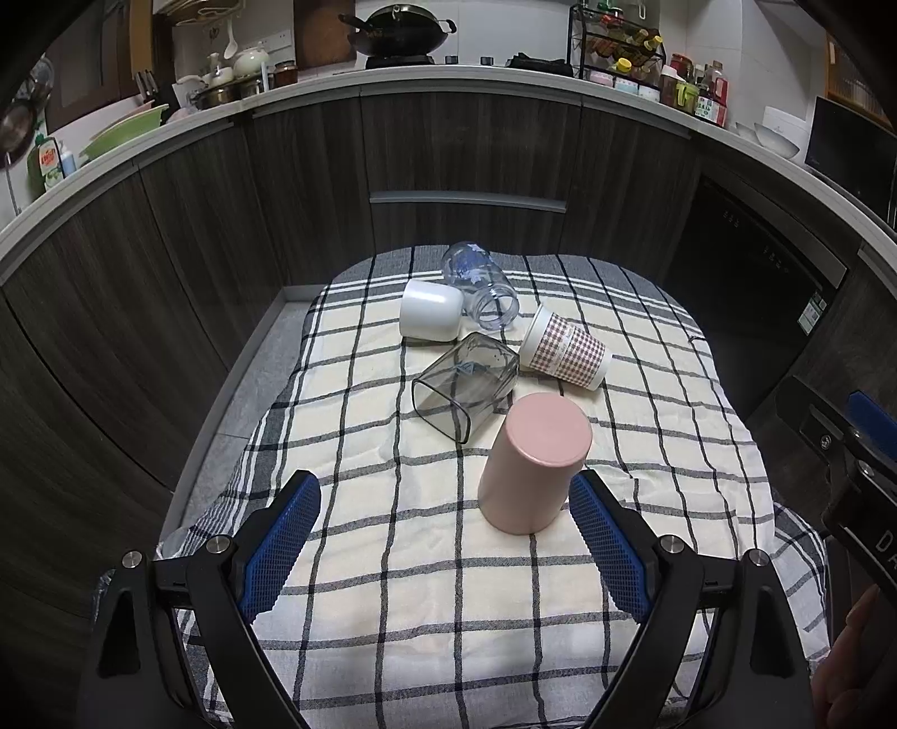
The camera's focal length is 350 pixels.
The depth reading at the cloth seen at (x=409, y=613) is 218 mm.
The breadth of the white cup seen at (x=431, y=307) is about 67 mm.
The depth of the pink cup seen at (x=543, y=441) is 202 mm.
